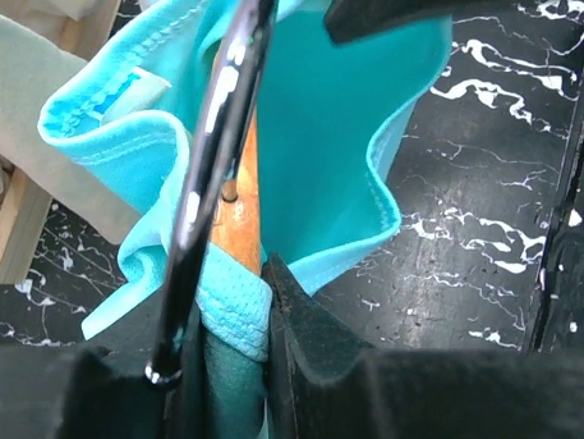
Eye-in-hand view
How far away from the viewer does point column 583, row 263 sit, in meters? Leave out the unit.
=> 0.465
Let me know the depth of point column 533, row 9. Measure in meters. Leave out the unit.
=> 0.493
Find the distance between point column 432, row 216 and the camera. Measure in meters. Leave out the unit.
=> 0.468
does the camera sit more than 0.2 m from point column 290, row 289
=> nope
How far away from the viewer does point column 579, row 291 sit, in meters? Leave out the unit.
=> 0.462
